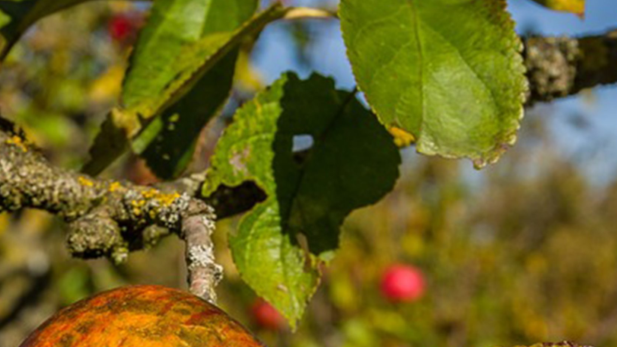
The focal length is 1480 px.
Operator: I'm about to grab the green foliage at (300, 182). How wide is it (cm)? Tell me briefly.
Robot: A gripper closing on the green foliage at (300, 182) needs an opening of about 4.1 cm.
Operator: In this picture, how far from the camera is the green foliage at (300, 182) (cm)? Tell me briefly.
Robot: The camera sees the green foliage at (300, 182) at a depth of 35.8 cm.
